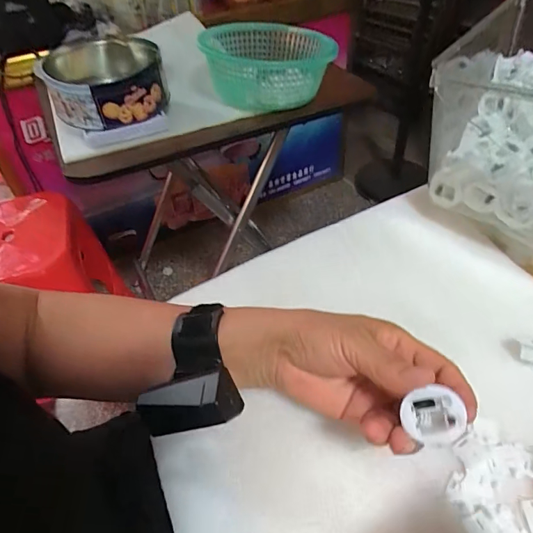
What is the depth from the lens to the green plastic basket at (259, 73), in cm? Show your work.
Opposite edges: (198, 46), (338, 46)
True size parallel to the image plane ≈ 25.7 cm
Size in the image = 338 - 198 = 140 px
Focal length ≈ 420 px
Distance from the camera = focal length · true size / size in the image = 420 · 25.7 / 140 = 77.1 cm
